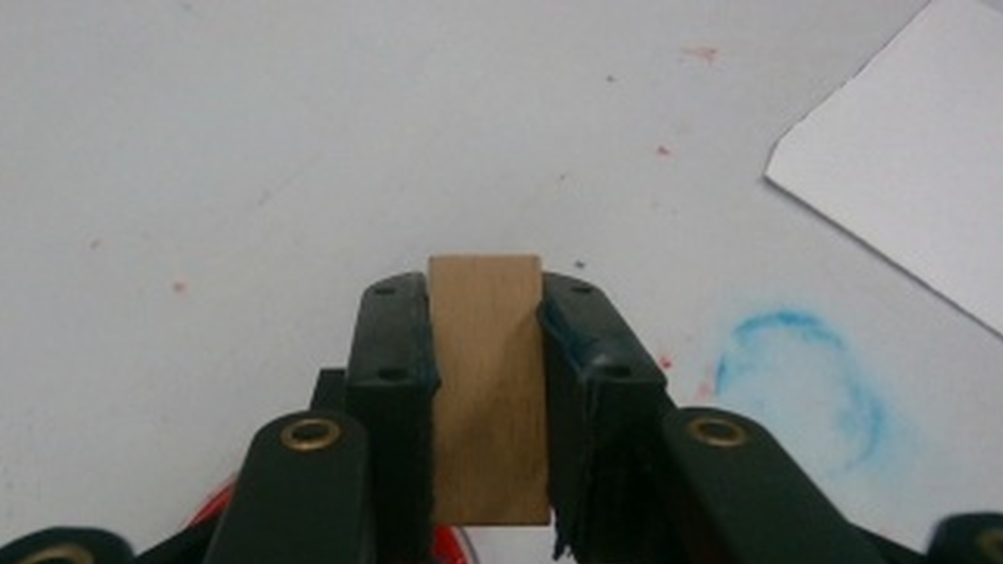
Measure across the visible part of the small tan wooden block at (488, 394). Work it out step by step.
Actual size ≈ 3.9 cm
Edges: (486, 257), (491, 523)
Size in pixels = √((491 - 486)² + (523 - 257)²) = 266 px
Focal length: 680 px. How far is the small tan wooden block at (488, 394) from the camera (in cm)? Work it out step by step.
Distance = focal length × actual size / size in pixels = 680 × 3.9 / 266 = 10.0 cm
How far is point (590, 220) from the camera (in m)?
0.205
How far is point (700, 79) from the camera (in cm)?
22.1
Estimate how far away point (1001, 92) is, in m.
0.216
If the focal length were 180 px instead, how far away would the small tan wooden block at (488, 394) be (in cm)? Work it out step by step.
Distance = focal length × actual size / size in pixels = 180 × 3.9 / 266 = 2.6 cm
